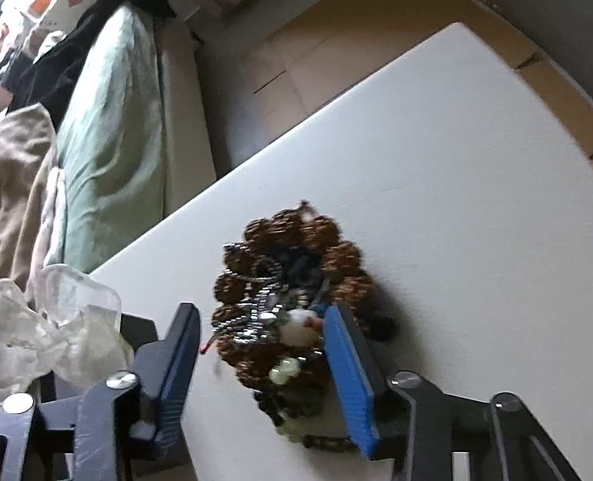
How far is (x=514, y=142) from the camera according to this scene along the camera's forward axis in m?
0.150

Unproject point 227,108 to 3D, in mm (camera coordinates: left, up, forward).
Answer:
(215, 422, 1071)

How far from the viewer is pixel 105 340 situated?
136mm

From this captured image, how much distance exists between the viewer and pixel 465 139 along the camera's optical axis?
166 millimetres

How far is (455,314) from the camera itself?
0.147 m

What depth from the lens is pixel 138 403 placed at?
0.242 feet

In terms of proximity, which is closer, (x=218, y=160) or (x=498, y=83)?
(x=498, y=83)

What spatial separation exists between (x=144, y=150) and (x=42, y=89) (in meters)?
0.539

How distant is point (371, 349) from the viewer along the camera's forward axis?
0.095 m

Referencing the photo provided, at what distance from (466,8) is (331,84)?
16.79 inches

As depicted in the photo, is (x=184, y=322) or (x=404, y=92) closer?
(x=184, y=322)

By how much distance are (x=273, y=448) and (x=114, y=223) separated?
1.357 ft

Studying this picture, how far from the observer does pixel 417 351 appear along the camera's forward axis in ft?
0.498

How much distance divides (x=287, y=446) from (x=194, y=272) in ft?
0.451

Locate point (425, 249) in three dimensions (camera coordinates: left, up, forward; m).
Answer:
(-0.062, -0.005, 0.165)

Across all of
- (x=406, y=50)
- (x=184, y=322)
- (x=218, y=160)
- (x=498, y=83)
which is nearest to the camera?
(x=184, y=322)

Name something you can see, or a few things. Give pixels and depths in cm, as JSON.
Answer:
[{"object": "table", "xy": [516, 230], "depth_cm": 14.1}]

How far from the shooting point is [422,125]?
0.183 m
